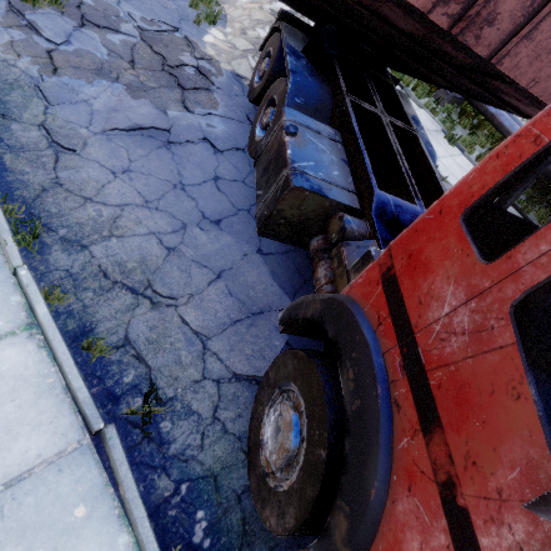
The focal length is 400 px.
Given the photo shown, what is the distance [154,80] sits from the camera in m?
6.07

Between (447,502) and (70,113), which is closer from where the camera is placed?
(447,502)

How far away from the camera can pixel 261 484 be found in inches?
132

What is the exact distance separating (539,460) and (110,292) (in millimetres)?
3561

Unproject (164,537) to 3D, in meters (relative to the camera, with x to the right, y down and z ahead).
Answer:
(-0.77, 1.83, 3.20)

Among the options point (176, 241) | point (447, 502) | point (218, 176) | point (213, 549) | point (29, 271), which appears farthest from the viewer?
point (218, 176)

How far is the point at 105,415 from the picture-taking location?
3.42 m

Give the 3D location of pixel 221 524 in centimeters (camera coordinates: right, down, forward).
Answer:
(-39, 188, 340)

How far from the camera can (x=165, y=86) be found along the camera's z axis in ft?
20.1

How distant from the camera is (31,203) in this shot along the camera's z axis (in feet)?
13.3

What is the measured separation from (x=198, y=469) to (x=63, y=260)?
2.20 m

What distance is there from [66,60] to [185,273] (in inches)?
140

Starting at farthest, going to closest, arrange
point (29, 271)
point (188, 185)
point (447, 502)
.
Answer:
point (188, 185), point (29, 271), point (447, 502)

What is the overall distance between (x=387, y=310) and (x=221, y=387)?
2178 millimetres

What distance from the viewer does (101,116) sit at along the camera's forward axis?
5.12 metres

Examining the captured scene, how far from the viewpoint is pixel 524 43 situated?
2.97 m

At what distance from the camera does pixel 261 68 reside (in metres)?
6.69

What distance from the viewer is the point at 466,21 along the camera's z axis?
281 cm

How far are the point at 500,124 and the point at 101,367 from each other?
1402cm

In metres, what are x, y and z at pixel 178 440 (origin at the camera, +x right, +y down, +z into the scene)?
(-0.77, 1.32, 3.57)

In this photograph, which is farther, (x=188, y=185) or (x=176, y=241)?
(x=188, y=185)

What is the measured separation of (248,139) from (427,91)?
32.0 feet

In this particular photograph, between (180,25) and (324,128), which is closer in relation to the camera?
(324,128)
